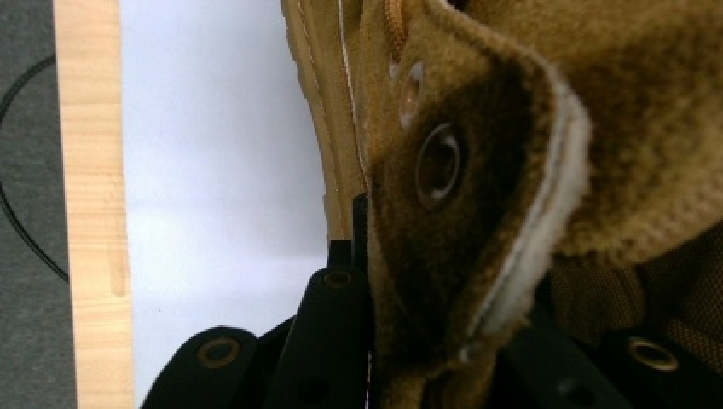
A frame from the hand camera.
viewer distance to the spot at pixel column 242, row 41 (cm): 25.6
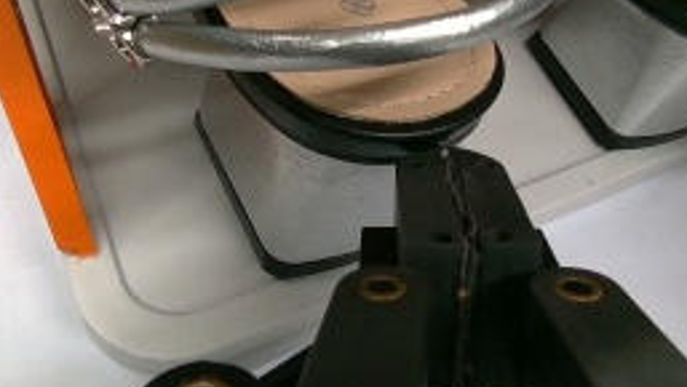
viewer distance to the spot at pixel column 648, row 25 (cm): 14.8
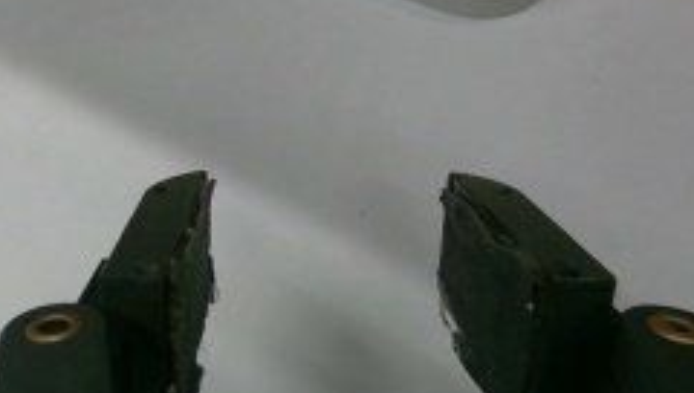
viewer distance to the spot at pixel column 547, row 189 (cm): 15.0
